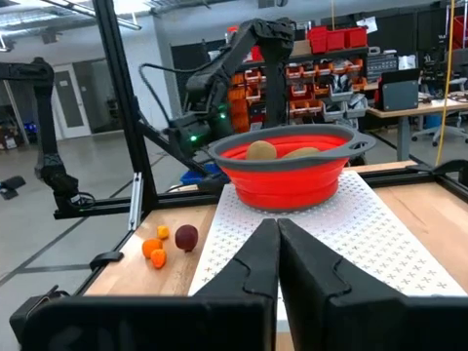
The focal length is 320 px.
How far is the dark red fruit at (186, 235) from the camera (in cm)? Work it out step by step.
Real size ≈ 5.0 cm
Edge pixels: (186, 224), (186, 251)
Apparent size = 251 − 224 = 27 px
Distance from the camera = focal length × real size ÷ apparent size = 320 × 5.0 ÷ 27 = 59.3 cm
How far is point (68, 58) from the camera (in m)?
5.593
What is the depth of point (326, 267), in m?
0.069
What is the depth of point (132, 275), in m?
0.561
